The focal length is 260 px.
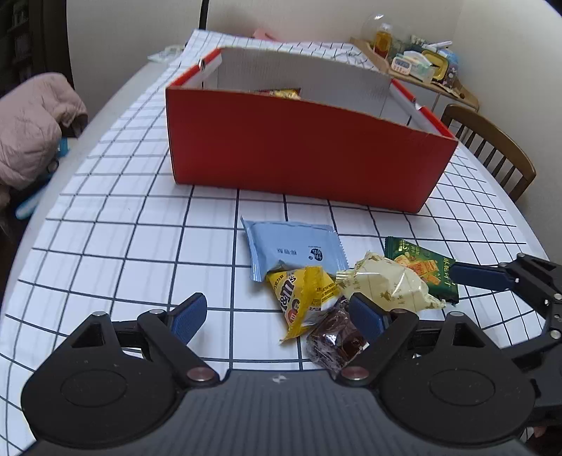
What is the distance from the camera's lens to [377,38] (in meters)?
0.767

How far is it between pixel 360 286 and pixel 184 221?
0.161 meters

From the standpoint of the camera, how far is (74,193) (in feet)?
0.765

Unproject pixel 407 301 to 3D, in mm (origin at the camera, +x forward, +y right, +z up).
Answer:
(161, 88, -47)

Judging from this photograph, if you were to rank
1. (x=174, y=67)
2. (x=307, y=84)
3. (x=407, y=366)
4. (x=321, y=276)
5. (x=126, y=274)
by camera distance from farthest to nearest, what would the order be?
1. (x=174, y=67)
2. (x=307, y=84)
3. (x=126, y=274)
4. (x=321, y=276)
5. (x=407, y=366)

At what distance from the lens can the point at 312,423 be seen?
0.043m

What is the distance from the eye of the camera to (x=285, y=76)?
0.353m

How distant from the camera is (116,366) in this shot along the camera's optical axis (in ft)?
0.179

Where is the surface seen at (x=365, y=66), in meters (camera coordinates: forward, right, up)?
(0.772, 0.316, 0.603)

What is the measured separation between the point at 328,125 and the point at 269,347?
0.177 meters

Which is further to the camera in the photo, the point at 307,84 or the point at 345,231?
the point at 307,84

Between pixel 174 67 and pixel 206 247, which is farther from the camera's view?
pixel 174 67

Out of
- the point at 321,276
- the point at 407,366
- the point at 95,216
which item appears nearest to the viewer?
the point at 407,366

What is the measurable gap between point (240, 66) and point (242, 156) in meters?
0.212

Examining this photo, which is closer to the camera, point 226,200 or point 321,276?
point 321,276

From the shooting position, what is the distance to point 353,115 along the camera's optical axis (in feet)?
0.629

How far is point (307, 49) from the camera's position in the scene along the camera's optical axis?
2.541ft

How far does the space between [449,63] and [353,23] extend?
1.621 ft

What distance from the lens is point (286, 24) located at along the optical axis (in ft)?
2.751

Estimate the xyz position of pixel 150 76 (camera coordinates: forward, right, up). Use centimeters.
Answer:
(50.2, -31.1, 38.2)

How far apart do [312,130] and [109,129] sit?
32.5 centimetres

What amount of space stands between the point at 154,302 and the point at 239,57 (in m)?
0.353

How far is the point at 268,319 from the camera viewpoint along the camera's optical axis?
184 mm
